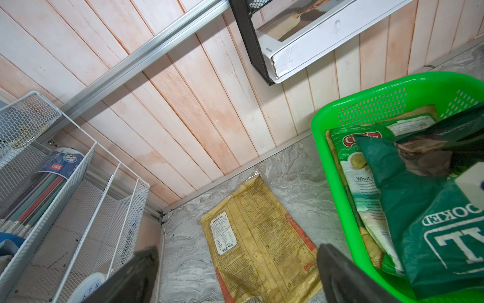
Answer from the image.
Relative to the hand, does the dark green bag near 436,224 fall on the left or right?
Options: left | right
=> right
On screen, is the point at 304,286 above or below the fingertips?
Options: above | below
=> below
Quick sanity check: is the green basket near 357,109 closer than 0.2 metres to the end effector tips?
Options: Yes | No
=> No
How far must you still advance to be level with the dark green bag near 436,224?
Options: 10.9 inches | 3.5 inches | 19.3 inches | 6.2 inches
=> 3.5 inches
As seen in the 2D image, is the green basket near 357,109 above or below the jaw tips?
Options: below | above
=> above
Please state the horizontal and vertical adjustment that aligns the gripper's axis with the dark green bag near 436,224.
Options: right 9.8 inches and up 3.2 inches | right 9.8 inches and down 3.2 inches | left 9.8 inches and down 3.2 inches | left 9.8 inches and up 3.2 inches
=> right 9.8 inches and down 3.2 inches
